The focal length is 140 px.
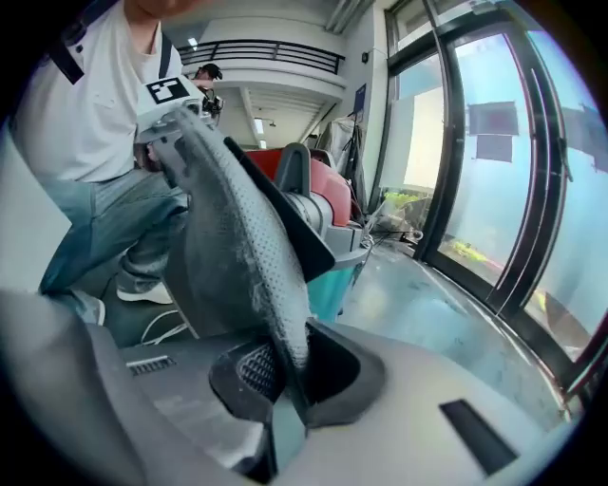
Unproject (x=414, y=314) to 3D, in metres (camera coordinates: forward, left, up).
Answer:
(0.500, -0.476, -0.297)

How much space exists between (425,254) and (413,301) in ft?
2.433

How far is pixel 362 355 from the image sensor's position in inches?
2.27

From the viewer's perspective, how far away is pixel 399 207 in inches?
54.68

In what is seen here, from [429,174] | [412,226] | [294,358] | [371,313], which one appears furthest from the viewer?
[412,226]

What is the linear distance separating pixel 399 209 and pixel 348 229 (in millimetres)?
1599

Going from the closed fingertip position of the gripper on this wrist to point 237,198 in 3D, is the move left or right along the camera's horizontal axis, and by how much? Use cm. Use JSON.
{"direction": "left", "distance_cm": 3.4}

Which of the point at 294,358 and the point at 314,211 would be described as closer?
the point at 294,358

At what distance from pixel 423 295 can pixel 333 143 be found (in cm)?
172.3

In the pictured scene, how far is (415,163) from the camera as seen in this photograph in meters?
1.125

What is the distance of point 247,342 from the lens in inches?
2.68

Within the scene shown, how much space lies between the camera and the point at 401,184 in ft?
4.382

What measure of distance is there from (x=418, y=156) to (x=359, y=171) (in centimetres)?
64.5

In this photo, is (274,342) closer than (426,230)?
Yes

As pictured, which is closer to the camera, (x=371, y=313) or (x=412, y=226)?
(x=371, y=313)

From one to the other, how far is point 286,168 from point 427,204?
1.516 m

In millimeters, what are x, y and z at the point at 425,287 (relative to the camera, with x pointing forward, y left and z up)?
(704, -726, -247)

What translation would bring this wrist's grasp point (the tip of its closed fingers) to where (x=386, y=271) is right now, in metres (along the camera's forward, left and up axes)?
(0.727, -0.519, -0.102)

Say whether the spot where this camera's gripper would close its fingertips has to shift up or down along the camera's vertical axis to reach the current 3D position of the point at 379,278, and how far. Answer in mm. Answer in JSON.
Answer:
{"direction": "down", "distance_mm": 127}

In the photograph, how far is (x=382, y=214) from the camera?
1.313m

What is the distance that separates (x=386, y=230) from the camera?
1.270 m

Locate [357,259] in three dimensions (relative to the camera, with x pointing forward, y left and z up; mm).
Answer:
(188, -71, -18)

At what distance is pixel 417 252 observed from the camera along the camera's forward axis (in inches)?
42.83

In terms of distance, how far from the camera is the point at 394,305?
1.806 ft

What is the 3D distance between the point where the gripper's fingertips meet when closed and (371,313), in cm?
51.5

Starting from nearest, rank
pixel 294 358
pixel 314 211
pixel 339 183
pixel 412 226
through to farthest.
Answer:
pixel 294 358
pixel 314 211
pixel 339 183
pixel 412 226

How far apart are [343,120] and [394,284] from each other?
1902 millimetres
